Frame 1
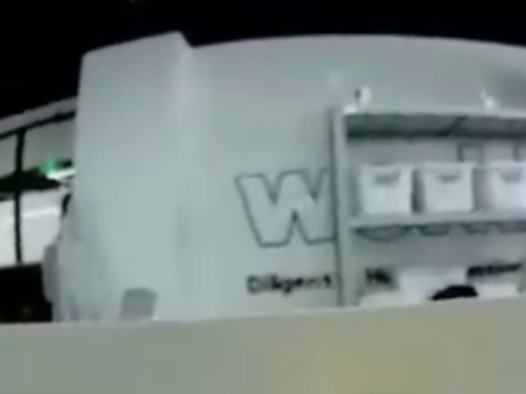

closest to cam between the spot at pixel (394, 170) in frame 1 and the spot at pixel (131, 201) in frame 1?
The spot at pixel (394, 170) in frame 1.
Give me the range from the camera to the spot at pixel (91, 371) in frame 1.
0.13 metres.
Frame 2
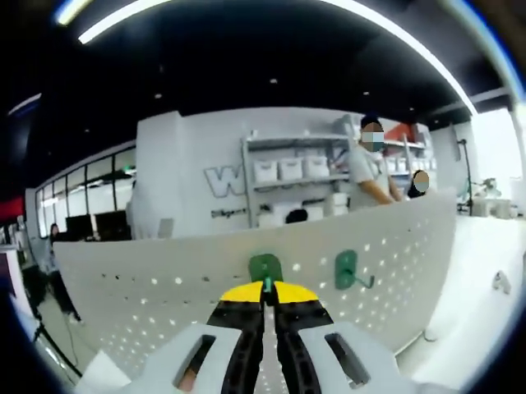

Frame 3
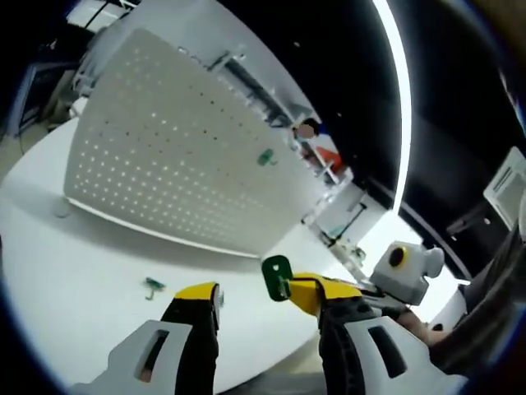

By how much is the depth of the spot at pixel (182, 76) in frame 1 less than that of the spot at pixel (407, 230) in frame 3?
1.38 metres.
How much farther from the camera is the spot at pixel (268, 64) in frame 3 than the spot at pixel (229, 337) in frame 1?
2.15 metres.
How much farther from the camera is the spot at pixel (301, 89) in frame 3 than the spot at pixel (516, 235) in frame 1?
0.49 metres.
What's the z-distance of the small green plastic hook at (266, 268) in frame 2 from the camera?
0.13 metres.
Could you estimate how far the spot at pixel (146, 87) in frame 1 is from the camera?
2.63 metres.
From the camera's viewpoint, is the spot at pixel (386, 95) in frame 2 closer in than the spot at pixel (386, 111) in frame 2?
Yes.
